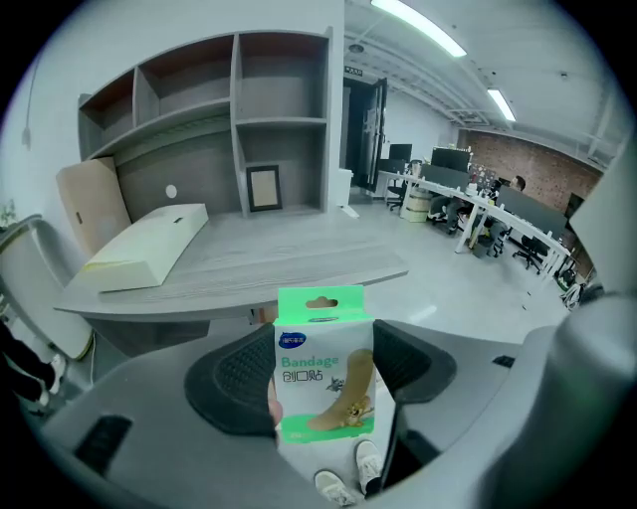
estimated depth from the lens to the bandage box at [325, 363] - 8 cm
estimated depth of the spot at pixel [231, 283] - 22 cm
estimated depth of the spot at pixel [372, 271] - 25 cm
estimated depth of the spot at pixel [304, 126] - 38 cm
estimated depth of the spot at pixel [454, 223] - 198 cm
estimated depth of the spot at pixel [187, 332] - 50 cm
